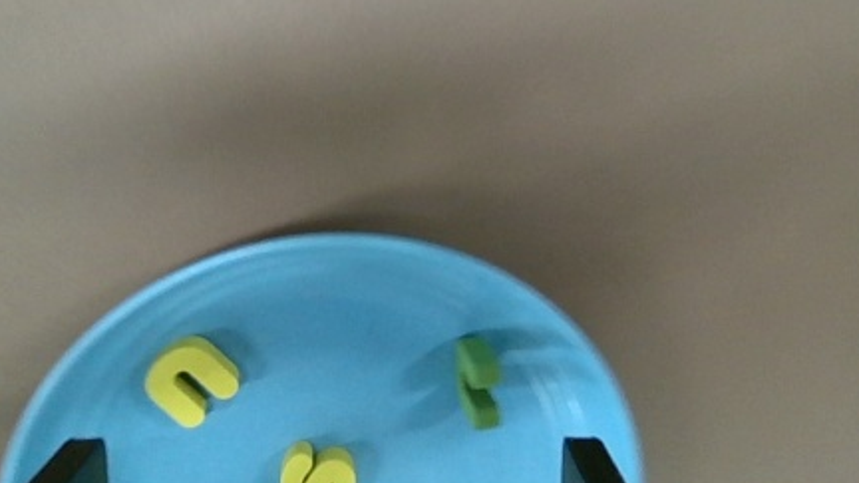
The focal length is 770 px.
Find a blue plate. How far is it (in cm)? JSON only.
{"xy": [337, 324], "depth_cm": 24.2}
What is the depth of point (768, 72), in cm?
24.8
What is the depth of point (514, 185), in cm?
24.6
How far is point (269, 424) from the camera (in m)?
0.247
